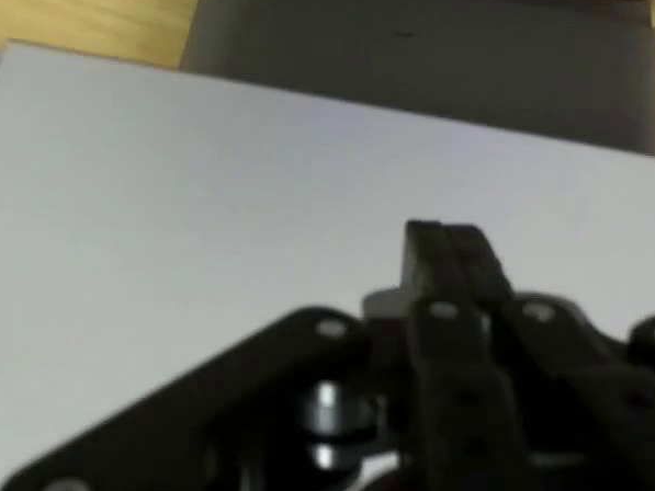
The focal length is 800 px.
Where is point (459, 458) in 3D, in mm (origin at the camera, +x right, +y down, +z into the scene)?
(14, 23, 88)

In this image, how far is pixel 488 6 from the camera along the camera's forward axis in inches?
27.84

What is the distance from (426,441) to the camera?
3.61 inches

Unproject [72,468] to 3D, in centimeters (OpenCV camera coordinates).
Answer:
(-2.9, 2.5, 9.0)

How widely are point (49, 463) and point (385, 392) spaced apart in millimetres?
52

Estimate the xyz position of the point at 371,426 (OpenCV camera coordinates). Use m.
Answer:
(0.007, 0.028, 0.127)

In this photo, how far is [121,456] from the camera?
3.64 inches

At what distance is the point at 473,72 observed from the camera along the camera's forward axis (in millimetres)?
676

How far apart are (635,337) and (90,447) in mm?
82

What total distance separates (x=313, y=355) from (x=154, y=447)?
0.028 metres

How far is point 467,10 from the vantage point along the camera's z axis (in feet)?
2.302

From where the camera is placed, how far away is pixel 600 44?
27.75 inches

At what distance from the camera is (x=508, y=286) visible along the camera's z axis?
141 mm

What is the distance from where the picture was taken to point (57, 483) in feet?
0.288

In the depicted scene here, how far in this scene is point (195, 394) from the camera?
0.343 ft
